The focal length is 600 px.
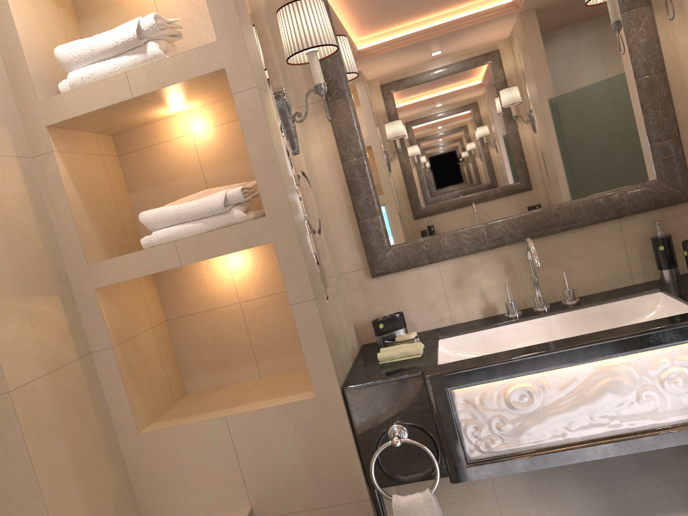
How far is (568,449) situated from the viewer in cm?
166

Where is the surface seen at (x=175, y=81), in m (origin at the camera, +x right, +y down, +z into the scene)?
(-0.50, -0.52, 1.75)

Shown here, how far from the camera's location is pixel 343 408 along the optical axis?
179 centimetres

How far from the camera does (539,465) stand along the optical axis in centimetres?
167

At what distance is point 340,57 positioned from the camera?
213 cm

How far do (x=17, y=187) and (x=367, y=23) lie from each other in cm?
127

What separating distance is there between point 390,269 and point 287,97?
2.33 feet

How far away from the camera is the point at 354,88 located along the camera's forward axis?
7.03 feet

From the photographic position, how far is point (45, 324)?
1.74 meters

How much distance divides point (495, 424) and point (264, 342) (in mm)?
900

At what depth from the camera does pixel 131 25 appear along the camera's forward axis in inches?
69.3

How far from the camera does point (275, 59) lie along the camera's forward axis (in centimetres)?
201

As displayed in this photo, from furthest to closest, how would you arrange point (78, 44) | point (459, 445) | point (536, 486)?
point (536, 486), point (78, 44), point (459, 445)

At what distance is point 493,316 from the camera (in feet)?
7.13

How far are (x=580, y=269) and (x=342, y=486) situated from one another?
1.11 m

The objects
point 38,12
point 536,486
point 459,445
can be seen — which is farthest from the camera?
point 536,486

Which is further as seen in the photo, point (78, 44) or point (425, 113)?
point (425, 113)

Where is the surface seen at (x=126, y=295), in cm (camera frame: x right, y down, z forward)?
(-75, 13, 204)

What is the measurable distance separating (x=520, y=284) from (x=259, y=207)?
3.22 ft

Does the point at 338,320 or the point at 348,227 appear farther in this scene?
the point at 348,227

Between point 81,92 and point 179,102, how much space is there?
1.00 feet

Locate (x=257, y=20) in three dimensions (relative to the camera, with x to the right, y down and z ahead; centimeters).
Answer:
(-27, -76, 190)

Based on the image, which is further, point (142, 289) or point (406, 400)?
point (142, 289)
